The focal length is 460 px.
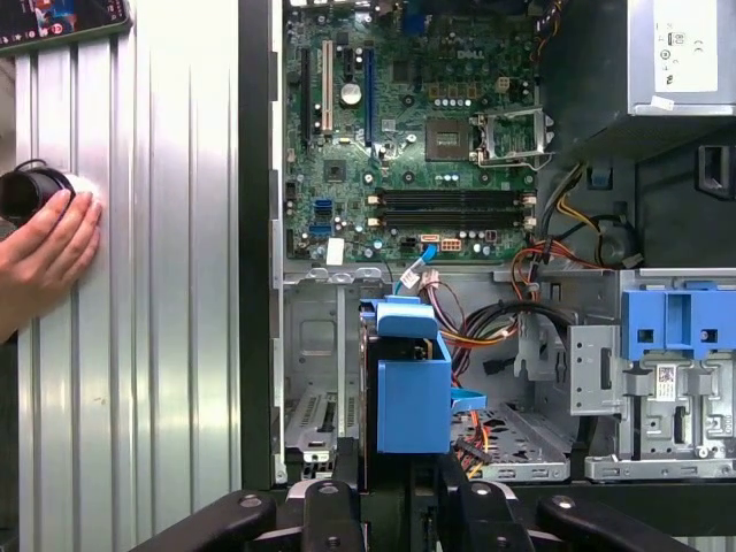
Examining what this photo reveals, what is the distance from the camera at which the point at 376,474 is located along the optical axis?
0.125 metres

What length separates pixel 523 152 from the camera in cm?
43.9

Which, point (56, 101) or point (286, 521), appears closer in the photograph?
point (286, 521)

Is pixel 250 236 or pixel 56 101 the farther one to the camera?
pixel 56 101

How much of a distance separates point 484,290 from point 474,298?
13mm

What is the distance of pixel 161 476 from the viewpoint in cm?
46.1

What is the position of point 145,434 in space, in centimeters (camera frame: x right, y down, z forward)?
(-22.6, 15.4, 45.8)

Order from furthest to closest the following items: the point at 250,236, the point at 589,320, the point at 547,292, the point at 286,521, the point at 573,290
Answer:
the point at 547,292 → the point at 573,290 → the point at 589,320 → the point at 250,236 → the point at 286,521

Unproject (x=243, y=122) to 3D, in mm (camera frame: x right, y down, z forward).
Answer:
(-78, -100, 284)

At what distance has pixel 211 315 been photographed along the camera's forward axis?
1.506ft

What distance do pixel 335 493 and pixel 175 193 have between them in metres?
0.420

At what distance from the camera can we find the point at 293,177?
43.8 cm

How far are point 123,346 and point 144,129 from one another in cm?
22.1

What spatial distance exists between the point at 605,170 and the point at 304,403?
0.374 metres

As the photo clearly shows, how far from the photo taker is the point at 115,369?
459mm

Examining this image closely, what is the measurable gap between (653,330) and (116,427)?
48.7 centimetres

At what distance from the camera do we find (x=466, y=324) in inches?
16.26

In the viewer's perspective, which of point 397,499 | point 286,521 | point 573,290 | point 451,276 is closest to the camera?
point 286,521

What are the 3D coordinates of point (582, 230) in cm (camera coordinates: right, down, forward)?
(21.6, -5.2, 45.6)

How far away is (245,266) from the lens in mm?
285

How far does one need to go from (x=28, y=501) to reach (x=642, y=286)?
0.589 metres

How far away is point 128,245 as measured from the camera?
0.456m

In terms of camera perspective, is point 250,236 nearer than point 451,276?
Yes
